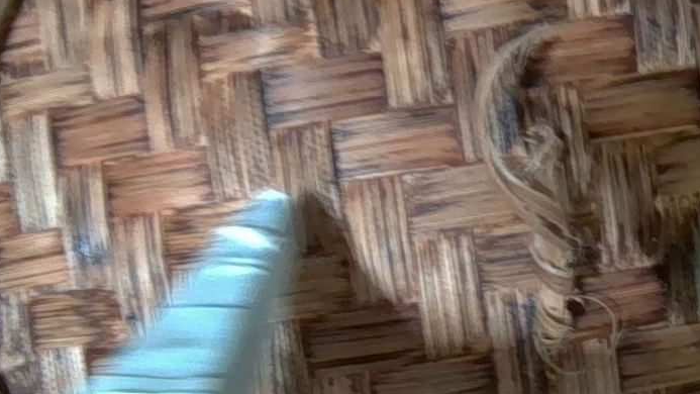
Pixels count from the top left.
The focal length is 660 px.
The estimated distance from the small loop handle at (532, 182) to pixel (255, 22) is sixty-eight millimetres.
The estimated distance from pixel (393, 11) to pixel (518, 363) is seventy-nine millimetres.
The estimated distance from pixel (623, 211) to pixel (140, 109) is one hundred five millimetres.
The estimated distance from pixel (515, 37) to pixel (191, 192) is seventy-seven millimetres.
